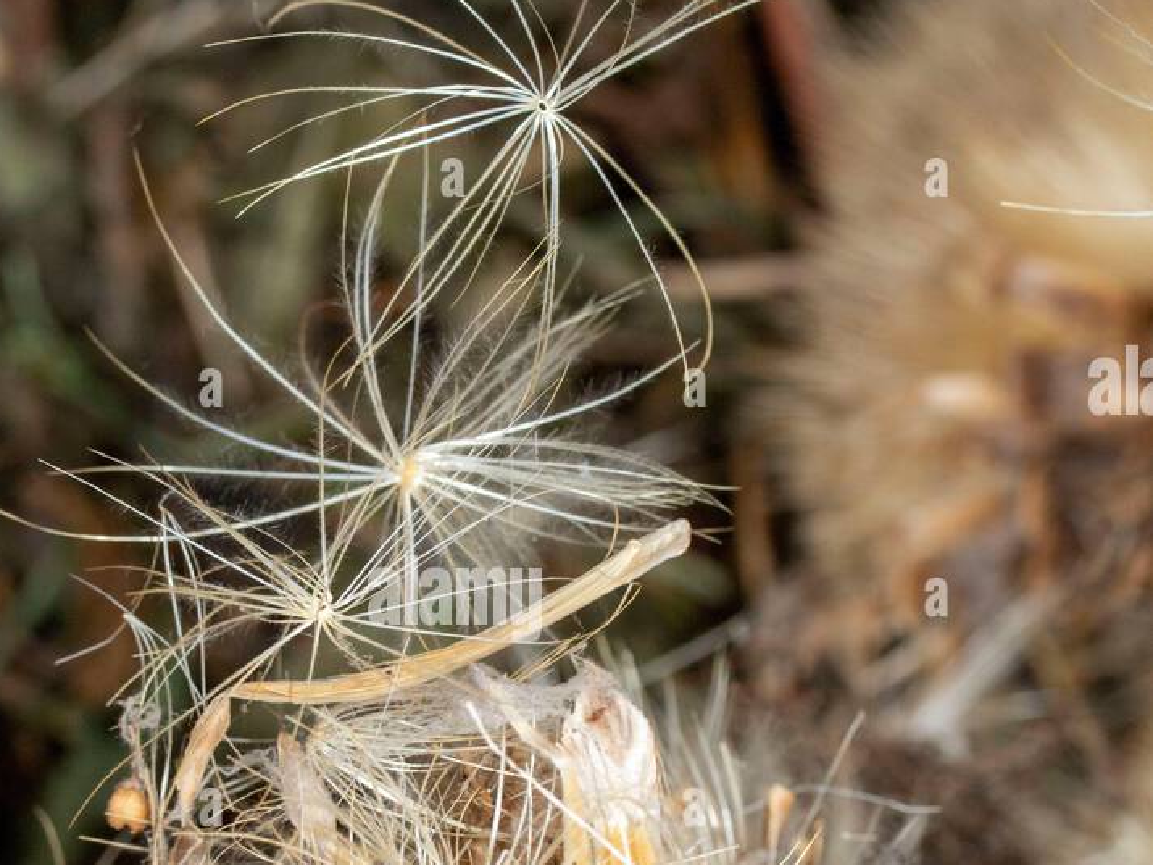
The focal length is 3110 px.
1. From this vantage point, how far off is the dried plant stem located at (x=432, y=659) in inches? A rough figure will do. Just the number.
7
